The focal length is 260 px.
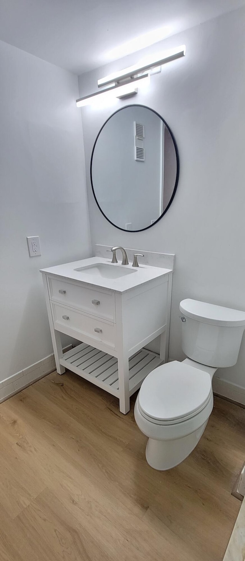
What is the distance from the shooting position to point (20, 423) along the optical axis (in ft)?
5.05

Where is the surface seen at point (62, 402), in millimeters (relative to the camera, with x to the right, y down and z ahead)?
(-392, 803, 1684)

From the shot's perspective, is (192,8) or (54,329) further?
(54,329)

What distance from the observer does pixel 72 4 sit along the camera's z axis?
1139mm

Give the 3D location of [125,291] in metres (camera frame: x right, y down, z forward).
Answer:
(0.01, 0.06, 1.28)

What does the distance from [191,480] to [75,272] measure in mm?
1250

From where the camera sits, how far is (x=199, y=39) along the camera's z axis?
1304 mm

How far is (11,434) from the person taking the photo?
4.80 feet

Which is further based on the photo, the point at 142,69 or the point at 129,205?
the point at 129,205

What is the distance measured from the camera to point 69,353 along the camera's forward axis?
78.2 inches

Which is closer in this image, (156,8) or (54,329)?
(156,8)

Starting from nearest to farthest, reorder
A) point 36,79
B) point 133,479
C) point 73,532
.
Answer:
point 73,532, point 133,479, point 36,79

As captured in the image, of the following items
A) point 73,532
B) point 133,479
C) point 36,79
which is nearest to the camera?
point 73,532

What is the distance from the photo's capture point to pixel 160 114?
152cm

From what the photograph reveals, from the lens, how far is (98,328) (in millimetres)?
1478

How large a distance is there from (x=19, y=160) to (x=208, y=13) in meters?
1.22

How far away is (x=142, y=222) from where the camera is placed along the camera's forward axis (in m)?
1.75

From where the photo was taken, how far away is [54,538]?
101cm

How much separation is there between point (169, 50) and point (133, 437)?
2.02 metres

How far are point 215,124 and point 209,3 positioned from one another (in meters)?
0.48

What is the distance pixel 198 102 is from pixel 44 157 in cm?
99

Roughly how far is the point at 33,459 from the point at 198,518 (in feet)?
2.69

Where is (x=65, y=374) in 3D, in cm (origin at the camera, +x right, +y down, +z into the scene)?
(-44, 72, 197)
